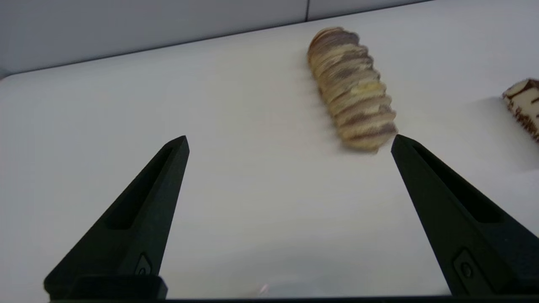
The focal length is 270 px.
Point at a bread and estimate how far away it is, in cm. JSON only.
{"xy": [351, 90], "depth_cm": 28.5}
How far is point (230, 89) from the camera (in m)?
0.339
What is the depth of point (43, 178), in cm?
31.3
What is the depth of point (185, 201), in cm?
30.2
